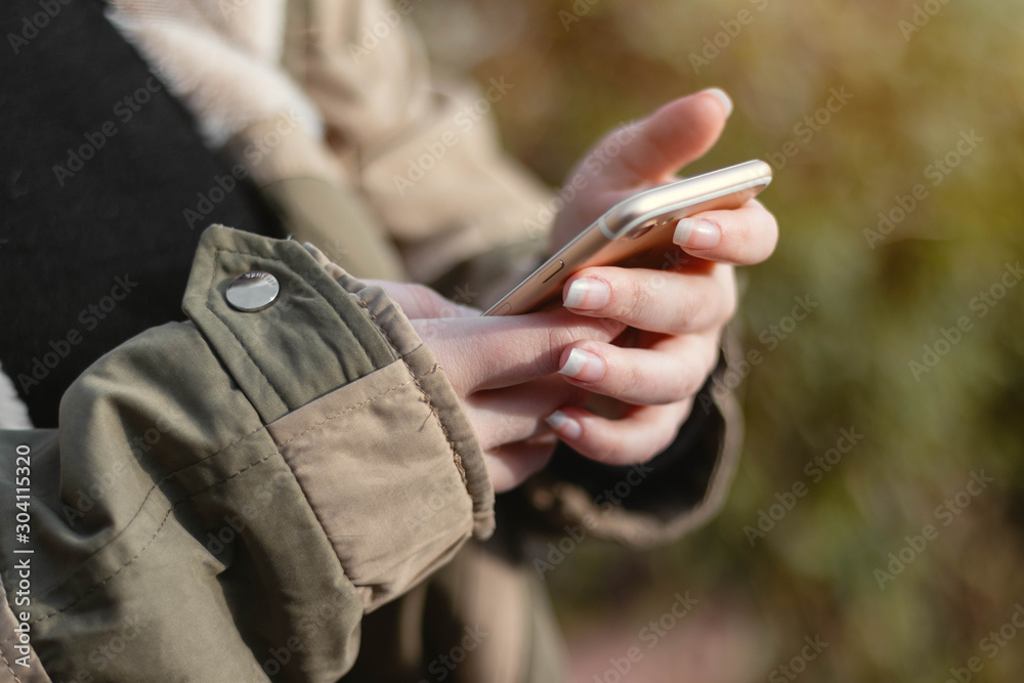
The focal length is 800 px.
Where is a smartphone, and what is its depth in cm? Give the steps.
Location: (636, 231)
Edges: (484, 313), (767, 164)
Span in the image = sqrt((767 - 484)^2 + (313 - 164)^2) = 320 px
True span: about 10.0 cm
Depth = focal length * true span / span in the image = 800 * 10.0 / 320 = 25.0 cm
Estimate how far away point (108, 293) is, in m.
0.264
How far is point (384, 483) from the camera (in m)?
0.234
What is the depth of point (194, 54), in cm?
31.5
